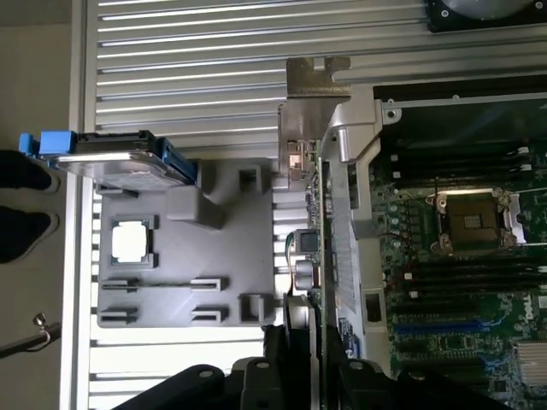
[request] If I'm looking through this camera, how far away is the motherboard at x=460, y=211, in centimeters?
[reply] 39.1 cm
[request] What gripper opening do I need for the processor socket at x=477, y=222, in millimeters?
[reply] 88 mm
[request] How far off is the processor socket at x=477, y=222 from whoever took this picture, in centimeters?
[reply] 38.9 cm
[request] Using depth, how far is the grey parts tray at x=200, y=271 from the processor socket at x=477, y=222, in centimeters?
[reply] 33.5 cm
